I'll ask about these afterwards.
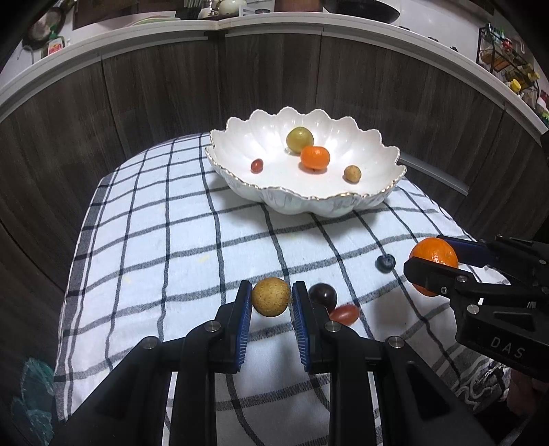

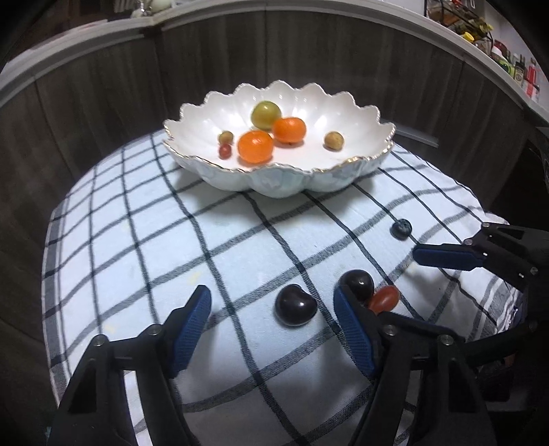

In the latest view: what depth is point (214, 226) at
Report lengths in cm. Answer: Around 19.4 cm.
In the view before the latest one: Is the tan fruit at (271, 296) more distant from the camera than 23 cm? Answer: No.
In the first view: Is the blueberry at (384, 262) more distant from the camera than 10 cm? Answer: Yes.
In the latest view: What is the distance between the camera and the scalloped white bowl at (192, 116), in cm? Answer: Estimated at 25.5 cm.
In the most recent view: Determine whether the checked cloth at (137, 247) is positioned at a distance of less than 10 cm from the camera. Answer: No.
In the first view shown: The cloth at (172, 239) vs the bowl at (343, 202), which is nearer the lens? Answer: The bowl is closer to the camera.
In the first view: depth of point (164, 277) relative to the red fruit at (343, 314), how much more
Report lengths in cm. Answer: Around 3.2 cm, I think.
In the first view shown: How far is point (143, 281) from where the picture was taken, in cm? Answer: About 18.9 cm from the camera.
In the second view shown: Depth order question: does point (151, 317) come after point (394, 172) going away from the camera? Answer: No.
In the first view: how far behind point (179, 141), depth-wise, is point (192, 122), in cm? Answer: Looks like 22.8 cm.
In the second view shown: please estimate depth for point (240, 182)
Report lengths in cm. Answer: 16.8 cm from the camera.
